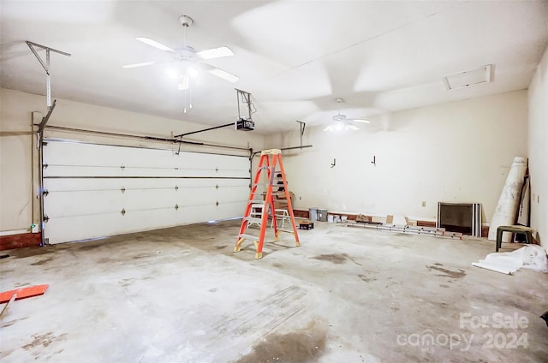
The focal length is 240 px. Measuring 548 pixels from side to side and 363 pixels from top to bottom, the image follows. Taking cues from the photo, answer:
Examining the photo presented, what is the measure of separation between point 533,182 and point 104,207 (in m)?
8.61

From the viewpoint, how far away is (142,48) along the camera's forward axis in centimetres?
315

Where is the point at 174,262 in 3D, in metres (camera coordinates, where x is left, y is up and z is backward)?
(1.54, -1.25, -3.71)

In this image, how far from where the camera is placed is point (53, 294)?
2637 millimetres

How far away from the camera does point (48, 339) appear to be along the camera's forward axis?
1872 mm

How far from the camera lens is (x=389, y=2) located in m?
2.38

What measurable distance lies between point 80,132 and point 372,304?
21.2 ft

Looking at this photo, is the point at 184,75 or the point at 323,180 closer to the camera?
the point at 184,75

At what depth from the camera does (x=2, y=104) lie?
4.48 metres

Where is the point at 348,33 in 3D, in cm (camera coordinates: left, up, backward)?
(-90, 176, -287)

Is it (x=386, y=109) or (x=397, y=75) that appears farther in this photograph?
(x=386, y=109)

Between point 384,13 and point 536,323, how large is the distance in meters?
3.16

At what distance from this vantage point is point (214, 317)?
7.08 feet

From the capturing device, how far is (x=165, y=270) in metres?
3.38

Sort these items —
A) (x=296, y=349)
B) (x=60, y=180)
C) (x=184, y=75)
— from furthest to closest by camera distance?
(x=60, y=180) → (x=184, y=75) → (x=296, y=349)

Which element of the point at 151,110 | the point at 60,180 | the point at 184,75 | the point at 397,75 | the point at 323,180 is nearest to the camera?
the point at 184,75

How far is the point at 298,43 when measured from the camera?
3.07 metres

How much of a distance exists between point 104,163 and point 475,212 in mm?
8472

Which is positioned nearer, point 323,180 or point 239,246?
point 239,246

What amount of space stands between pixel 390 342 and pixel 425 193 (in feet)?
16.7

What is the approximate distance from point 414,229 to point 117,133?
7491 mm

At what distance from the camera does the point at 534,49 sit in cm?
325

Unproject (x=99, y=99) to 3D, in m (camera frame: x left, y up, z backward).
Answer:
(3.74, 1.76, -5.16)
